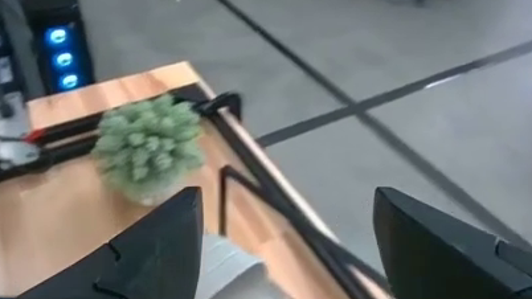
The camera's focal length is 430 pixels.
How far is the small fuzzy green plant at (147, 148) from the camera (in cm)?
55.3
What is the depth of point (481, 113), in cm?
231.4
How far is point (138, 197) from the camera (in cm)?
58.8
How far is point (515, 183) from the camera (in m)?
1.929
